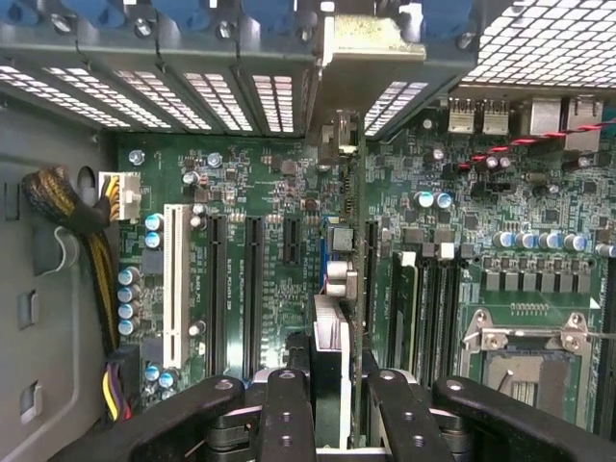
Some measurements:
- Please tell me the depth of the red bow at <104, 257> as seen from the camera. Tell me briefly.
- I don't see a red bow.
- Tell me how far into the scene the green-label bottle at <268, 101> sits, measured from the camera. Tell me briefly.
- This photo doesn't show any green-label bottle.
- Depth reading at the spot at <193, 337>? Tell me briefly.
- The spot at <193, 337> sits about 209 mm away.
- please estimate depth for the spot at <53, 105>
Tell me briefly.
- Maybe 146 mm.
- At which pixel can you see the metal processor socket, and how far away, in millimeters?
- <524, 337>, 213 mm
